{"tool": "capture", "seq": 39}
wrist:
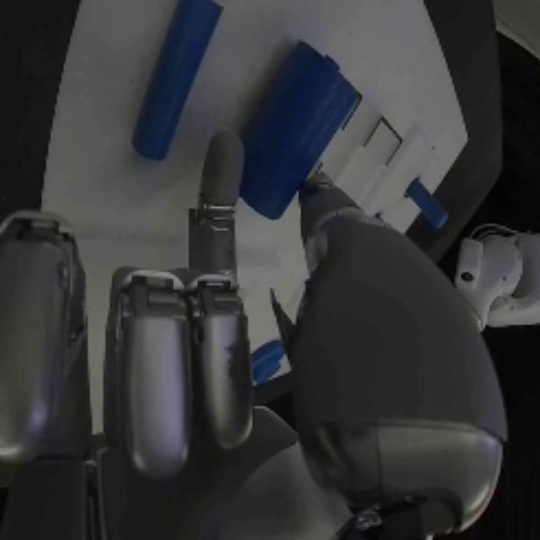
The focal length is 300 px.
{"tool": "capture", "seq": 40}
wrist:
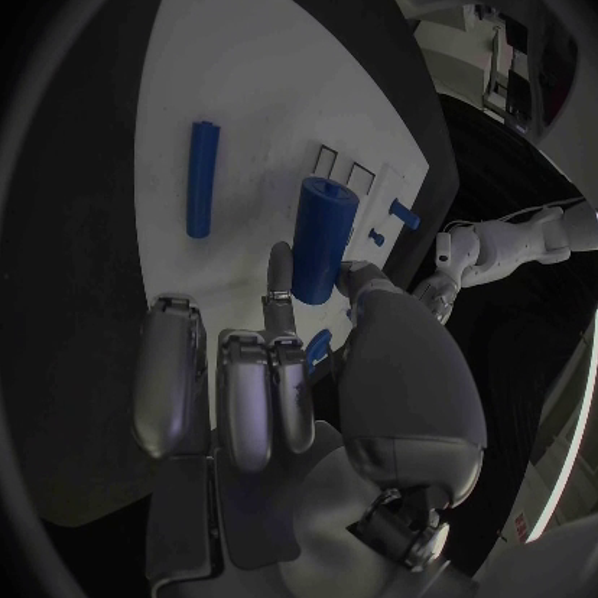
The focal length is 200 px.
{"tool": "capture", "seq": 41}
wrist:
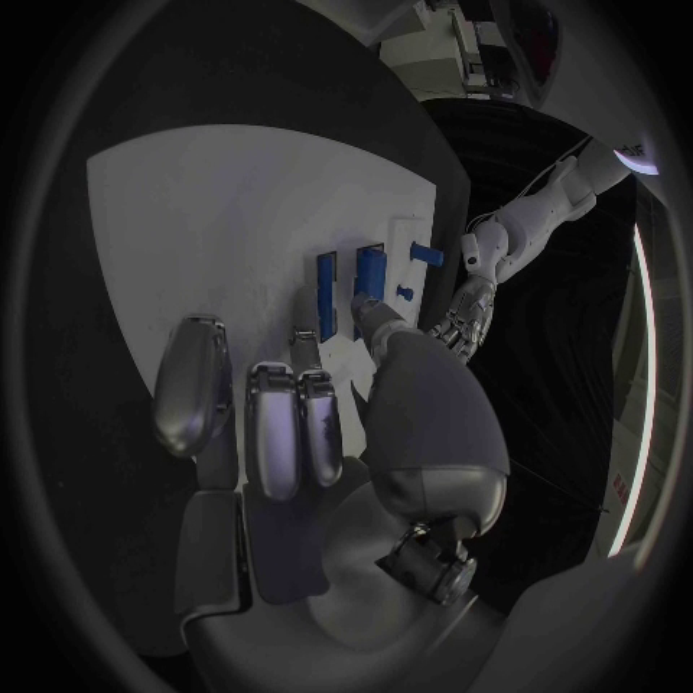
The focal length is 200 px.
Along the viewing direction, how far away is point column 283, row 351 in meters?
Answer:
0.141 metres
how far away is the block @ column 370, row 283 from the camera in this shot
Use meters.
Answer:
0.151 metres
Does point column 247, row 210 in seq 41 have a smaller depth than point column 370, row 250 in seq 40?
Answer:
Yep
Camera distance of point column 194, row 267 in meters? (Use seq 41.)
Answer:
0.078 metres
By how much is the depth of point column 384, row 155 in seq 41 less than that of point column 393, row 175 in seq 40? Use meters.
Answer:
0.053 metres
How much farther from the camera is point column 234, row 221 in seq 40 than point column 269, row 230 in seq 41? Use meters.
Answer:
0.025 metres
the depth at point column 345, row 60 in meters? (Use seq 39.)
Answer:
0.136 metres
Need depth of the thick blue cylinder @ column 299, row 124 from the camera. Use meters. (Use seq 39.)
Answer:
0.116 metres
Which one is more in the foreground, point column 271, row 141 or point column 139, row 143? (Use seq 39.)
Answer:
Point column 139, row 143
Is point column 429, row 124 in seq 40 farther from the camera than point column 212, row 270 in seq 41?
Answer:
Yep
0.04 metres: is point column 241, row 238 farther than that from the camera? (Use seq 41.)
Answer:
Yep
